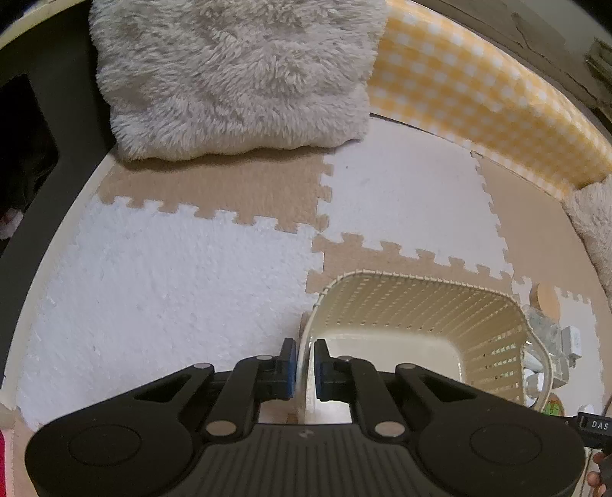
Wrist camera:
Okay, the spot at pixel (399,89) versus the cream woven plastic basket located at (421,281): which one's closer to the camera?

the cream woven plastic basket located at (421,281)

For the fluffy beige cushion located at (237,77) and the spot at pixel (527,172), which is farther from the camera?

the spot at pixel (527,172)

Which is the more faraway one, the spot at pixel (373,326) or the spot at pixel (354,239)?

the spot at pixel (354,239)

